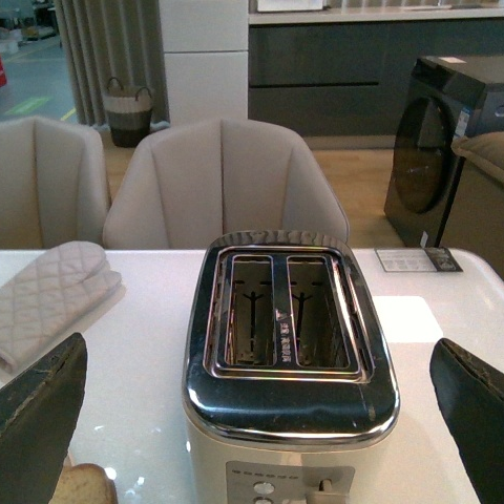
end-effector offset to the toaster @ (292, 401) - right 36 mm, down 149 mm, forward 113 mm
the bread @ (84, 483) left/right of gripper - left
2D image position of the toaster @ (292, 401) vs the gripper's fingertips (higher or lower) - lower
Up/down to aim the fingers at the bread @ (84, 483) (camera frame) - down
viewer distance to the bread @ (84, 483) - 367 mm
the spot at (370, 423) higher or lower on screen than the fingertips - lower
